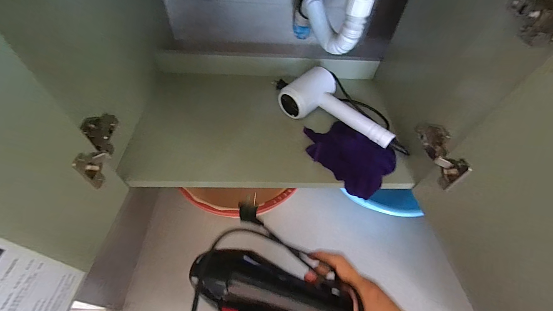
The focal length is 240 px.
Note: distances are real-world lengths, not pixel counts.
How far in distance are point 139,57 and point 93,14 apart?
0.457 feet

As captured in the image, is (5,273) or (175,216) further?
(175,216)

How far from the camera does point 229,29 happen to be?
0.672 metres

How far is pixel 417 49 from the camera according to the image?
0.572 m

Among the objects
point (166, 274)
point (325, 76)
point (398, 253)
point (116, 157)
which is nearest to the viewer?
point (116, 157)

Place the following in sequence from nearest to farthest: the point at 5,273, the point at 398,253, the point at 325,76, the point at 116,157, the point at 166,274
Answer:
the point at 5,273
the point at 116,157
the point at 325,76
the point at 166,274
the point at 398,253

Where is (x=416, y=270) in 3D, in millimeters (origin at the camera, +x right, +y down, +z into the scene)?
(362, 298, 631)

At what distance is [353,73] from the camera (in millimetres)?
609

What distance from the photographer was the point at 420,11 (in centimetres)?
54.7

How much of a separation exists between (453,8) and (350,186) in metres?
0.437

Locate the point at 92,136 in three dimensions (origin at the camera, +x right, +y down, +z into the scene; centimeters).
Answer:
(-26.8, -2.8, 35.5)

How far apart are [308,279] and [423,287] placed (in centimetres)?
47.1

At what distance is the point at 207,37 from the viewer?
673mm

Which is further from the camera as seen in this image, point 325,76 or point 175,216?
point 175,216

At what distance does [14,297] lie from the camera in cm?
24.3

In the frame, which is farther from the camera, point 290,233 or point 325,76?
point 290,233

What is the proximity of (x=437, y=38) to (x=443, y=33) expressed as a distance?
0.013 meters

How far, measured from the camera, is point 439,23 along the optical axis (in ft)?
1.744

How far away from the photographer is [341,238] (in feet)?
2.230

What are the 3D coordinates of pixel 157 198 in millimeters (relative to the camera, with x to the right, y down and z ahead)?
(-312, 114, 640)

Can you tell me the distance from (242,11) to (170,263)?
26.50 inches

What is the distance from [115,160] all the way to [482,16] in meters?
0.745

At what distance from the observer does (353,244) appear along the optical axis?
0.677 metres
